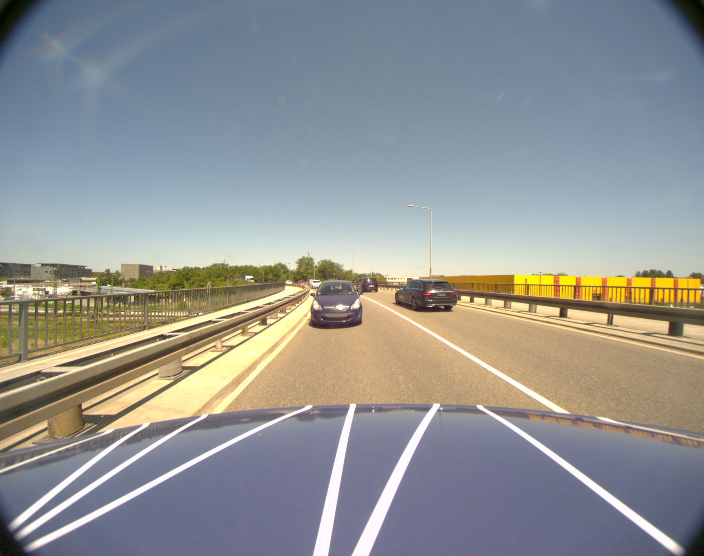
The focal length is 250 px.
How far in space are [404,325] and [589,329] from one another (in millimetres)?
4974

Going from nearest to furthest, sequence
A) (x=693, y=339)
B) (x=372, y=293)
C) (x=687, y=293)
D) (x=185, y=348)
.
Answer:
1. (x=185, y=348)
2. (x=693, y=339)
3. (x=687, y=293)
4. (x=372, y=293)

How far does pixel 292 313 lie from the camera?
11103 millimetres

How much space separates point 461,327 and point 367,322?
3132 mm

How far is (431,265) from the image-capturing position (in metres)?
25.0

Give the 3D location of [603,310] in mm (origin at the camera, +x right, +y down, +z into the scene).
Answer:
(6684, 808, 6602)

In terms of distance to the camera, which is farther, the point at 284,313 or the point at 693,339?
the point at 284,313

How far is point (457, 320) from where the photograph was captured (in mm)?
9101

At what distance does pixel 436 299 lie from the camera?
32.0 feet

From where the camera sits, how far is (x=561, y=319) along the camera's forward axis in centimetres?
798

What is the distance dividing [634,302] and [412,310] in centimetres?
753

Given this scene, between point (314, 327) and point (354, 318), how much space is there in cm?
130

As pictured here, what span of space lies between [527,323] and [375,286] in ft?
59.5

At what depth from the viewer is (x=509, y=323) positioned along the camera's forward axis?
27.1 ft

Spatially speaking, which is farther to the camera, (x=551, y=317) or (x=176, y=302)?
(x=551, y=317)

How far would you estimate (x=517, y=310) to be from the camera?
10675mm

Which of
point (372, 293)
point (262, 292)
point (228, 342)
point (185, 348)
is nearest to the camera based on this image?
point (185, 348)

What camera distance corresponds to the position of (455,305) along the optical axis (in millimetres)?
9660

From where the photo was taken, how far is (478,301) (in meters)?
14.7

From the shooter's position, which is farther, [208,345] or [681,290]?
[681,290]

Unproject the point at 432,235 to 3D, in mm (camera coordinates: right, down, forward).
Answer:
(7996, -4551, 25000)

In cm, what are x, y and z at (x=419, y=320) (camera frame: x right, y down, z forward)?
(246, 147, 922)

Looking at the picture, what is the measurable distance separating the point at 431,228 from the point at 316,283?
73.3 feet
